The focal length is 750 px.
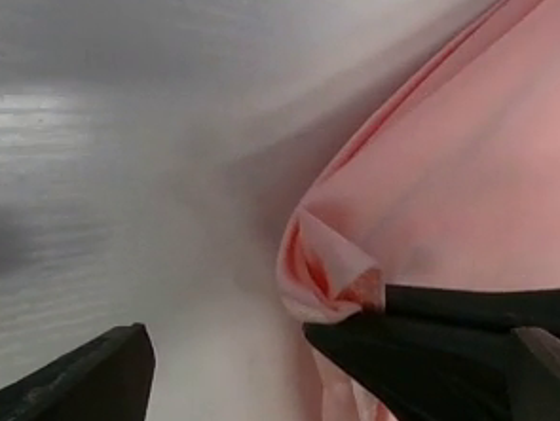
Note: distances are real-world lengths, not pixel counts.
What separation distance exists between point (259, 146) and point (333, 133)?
0.027 m

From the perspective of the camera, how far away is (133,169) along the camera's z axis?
0.168 meters

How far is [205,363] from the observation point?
0.705ft

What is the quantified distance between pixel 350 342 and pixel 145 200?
0.060m

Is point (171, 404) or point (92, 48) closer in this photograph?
point (92, 48)

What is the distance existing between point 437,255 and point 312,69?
0.336ft

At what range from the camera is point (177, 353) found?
0.205 metres

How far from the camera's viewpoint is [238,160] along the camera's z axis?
18.8 cm

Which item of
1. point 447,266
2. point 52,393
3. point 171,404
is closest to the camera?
point 52,393

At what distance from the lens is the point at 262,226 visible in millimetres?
205

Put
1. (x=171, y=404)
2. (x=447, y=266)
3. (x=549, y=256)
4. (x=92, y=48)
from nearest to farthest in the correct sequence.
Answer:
(x=92, y=48), (x=171, y=404), (x=447, y=266), (x=549, y=256)

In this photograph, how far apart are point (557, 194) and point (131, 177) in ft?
0.692

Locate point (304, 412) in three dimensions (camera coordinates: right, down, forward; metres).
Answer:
(0.009, 0.074, 0.267)

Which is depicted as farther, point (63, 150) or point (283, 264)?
point (283, 264)

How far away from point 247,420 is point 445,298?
0.312ft

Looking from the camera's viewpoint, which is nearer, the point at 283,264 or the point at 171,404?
the point at 283,264

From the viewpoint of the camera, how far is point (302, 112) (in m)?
0.195

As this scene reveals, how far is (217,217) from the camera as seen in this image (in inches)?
7.56

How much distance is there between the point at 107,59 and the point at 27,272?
48mm

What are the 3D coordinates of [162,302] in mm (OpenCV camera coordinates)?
(-30, 24, 193)

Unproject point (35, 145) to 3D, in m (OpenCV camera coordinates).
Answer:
(-0.047, -0.012, 0.149)

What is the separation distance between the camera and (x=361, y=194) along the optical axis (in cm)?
21.7

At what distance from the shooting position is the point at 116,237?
173 mm
